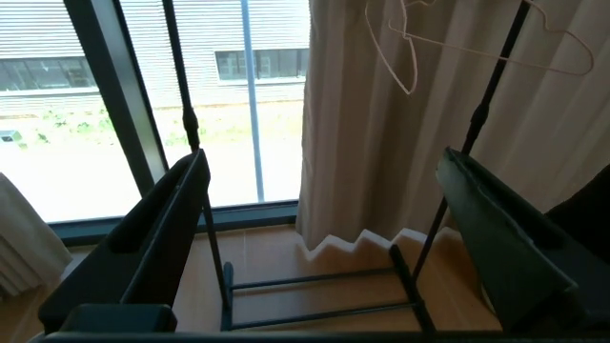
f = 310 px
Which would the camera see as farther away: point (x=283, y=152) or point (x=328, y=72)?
point (x=283, y=152)

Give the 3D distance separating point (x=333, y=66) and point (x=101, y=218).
about 1.30 m

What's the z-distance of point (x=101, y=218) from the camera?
about 1.48 m

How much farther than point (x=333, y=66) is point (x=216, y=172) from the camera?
about 0.49 m

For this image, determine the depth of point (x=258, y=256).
about 1.44 m

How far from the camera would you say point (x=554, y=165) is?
about 1.37 m

